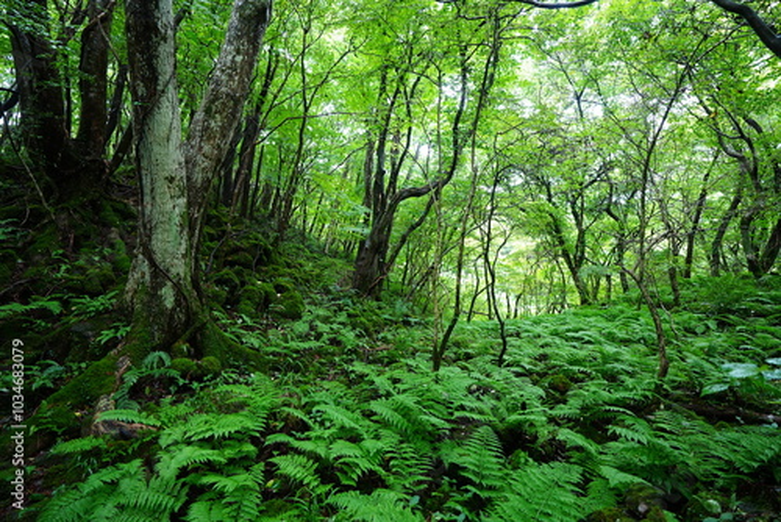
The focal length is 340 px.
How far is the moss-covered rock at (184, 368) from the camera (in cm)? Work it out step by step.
Opposite edges: (171, 367), (197, 367)
True size ≈ 28.2 cm
Apparent size = 197 - 171 = 26 px
Distance = focal length · true size / apparent size = 340 · 28.2 / 26 = 368.8 cm
